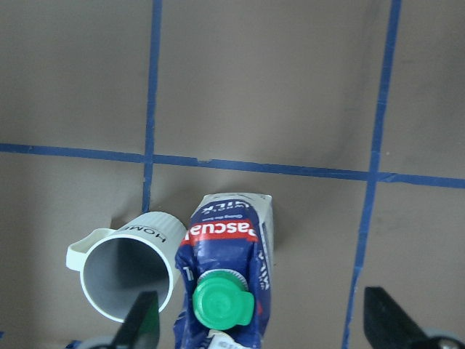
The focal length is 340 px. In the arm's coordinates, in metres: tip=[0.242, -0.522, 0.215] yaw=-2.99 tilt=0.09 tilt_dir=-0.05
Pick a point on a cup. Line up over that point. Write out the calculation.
Cup: at (128, 261)
Going straight down, the gripper lands at: (260, 269)
Offset right in the picture ~ -0.151 m
Offset up in the picture ~ -0.054 m (measured parallel to the ground, though from here the point appears above the landing spot)
Picture right, in the arm's axes = (cos(yaw), sin(yaw)) = (cos(-2.99), sin(-2.99)) = (-0.989, -0.151)
Picture up, in the arm's axes = (-sin(yaw), cos(yaw)) = (0.151, -0.989)
Move = offset right * picture right + offset up * picture up = -0.151 * (-0.989, -0.151) + (-0.054) * (0.151, -0.989) = (0.141, 0.076) m
Goal = tip + move = (0.242, -0.522) + (0.141, 0.076) = (0.383, -0.446) m
Length of the move = sqrt(0.141**2 + 0.076**2) = 0.160 m
Lined up to begin with (within 0.02 m)? 0.160 >= 0.02, so no
